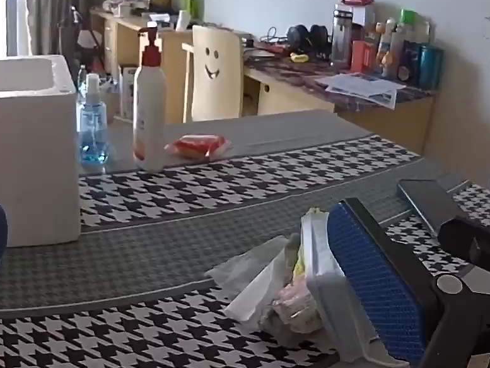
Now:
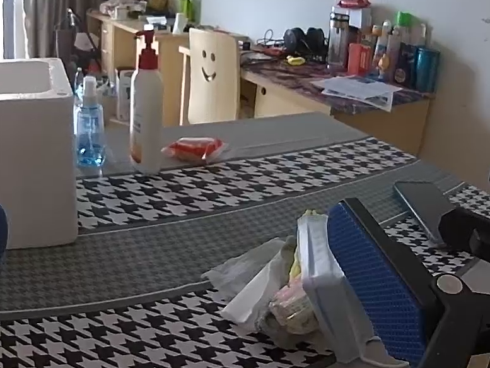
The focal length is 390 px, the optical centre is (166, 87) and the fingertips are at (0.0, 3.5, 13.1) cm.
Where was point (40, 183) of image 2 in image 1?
[42, 181]
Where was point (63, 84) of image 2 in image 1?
[66, 82]
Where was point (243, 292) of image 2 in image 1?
[246, 290]
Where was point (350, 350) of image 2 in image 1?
[353, 349]
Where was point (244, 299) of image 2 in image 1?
[247, 297]
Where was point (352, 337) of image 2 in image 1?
[355, 336]
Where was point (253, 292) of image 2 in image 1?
[256, 290]
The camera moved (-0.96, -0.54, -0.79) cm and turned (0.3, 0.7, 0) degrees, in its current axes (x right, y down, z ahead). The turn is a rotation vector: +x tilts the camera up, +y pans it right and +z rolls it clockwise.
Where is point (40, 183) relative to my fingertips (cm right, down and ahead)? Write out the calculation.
Match in image 1: (42, 181)
Lens distortion: small
Corrected for the turn = (42, 181) rotated by (-0.3, -0.7, 0) degrees = (37, 184)
Disparity in x = 37 - 40 = -3 px, too small to triangulate
Depth by eye ~ 34.5 cm
Right of the camera ~ -11.8 cm
Down from the camera ~ 9.0 cm
Offset = (right, down, depth) - fingertips = (-11.8, 9.0, 34.5) - (0.0, 3.5, 13.1) = (-11.8, 5.5, 21.4) cm
If I closed now, would that point be between the fingertips? no
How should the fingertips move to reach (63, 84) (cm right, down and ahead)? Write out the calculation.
Match in image 1: (66, 82)
Lens distortion: small
Corrected for the turn = (66, 82) rotated by (-0.3, -0.7, 0) degrees = (61, 84)
Disparity in x = 61 - 63 = -2 px, too small to triangulate
Depth by eye ~ 36.8 cm
Right of the camera ~ -10.0 cm
Down from the camera ~ -0.3 cm
Offset = (right, down, depth) - fingertips = (-10.0, -0.3, 36.8) - (0.0, 3.5, 13.1) = (-10.0, -3.8, 23.7) cm
If I closed now, would that point be between the fingertips? no
